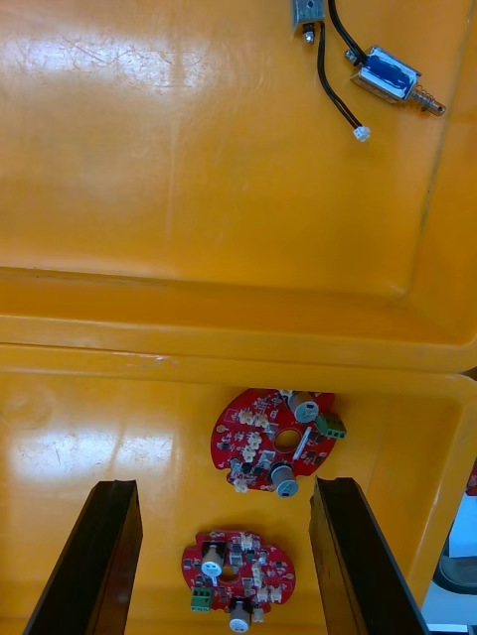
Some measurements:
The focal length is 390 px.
Distance of pixel (344,373) from the lens? In millimeters, please. Return JSON.
Answer: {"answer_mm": 193}
Estimate, in the real 3D scene, the distance from pixel (337,290) to pixel (317,151). In millimeters, please. Return JSON.
Answer: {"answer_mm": 84}
Which object lies further away from the lens, pixel (337,290) or pixel (300,590)? Return JSON.
Answer: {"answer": "pixel (300,590)"}
Let me know the depth of pixel (190,101). In millimeters, please. Return JSON.
Answer: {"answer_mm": 211}
Pixel (269,127) is how far from the camera? In millimeters, please. Return JSON.
Answer: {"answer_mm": 216}
